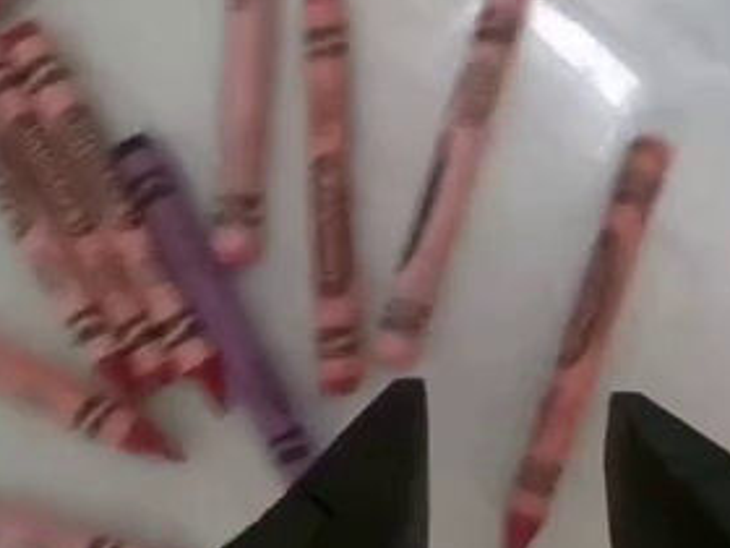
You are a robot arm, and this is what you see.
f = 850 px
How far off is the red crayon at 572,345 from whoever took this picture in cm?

16.7

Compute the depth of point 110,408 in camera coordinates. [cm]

18.6

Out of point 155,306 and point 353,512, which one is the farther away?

point 155,306

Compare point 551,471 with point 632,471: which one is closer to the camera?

point 632,471

